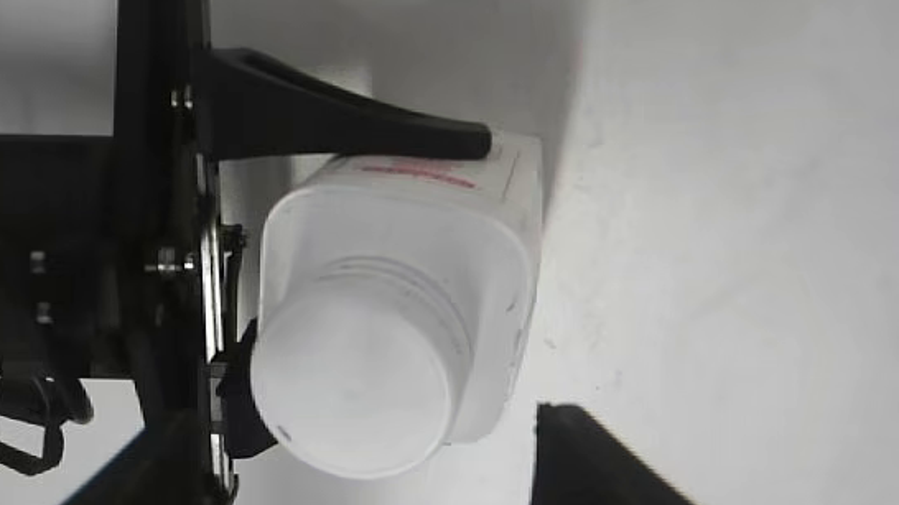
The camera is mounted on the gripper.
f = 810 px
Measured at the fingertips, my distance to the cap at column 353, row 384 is 32 millimeters.
